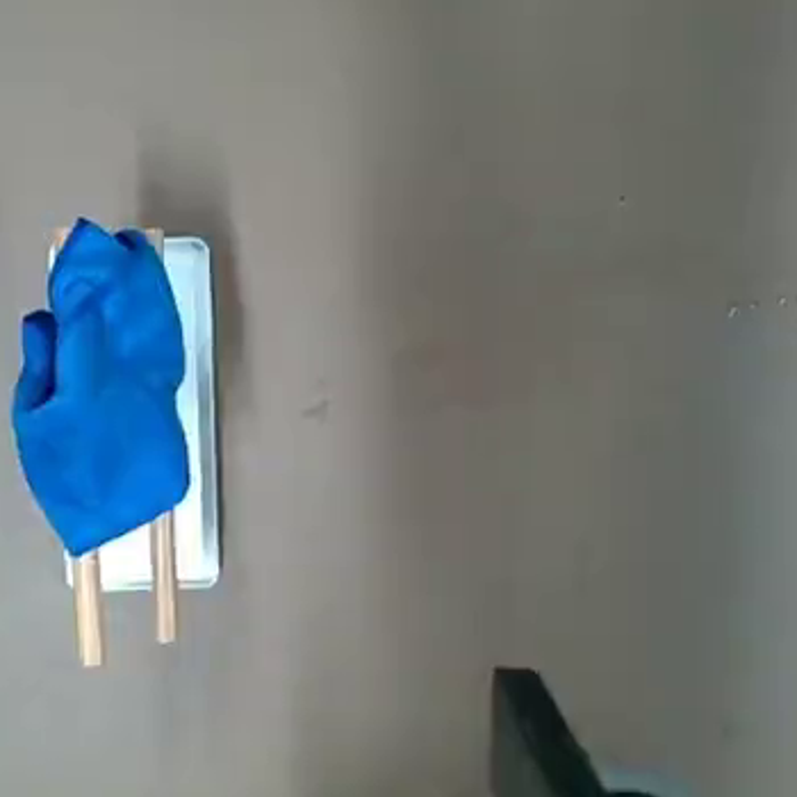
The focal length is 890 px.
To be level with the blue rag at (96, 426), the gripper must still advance 27.9 cm.
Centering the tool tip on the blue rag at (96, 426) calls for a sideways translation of 8.9 cm left.
